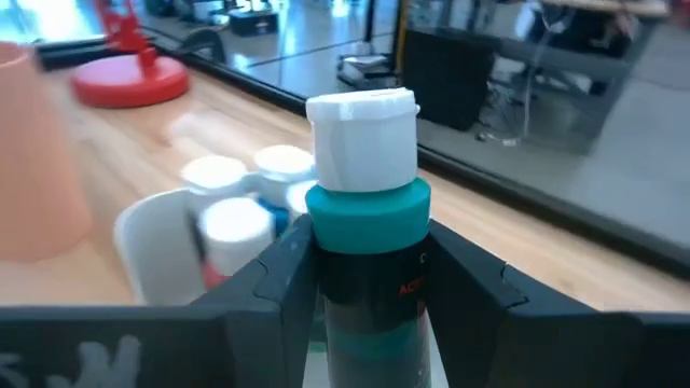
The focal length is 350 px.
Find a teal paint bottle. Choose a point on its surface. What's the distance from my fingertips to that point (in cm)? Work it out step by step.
Where the fingertips would meet: at (376, 255), depth ≈ 10.9 cm
Teal paint bottle: at (364, 233), depth ≈ 8.1 cm
Forward = object depth - fingertip depth = 8.1 - 10.9 = -2.8 cm
Right of the fingertips ≈ -0.5 cm
Down from the fingertips ≈ -1.0 cm
Total distance = √(forward² + right² + down²) = √((-2.8)² + (-0.5)² + (-1.0)²) = 3.0 cm
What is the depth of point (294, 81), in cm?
289.7
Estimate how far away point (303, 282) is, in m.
0.076
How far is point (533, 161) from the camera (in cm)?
207.9
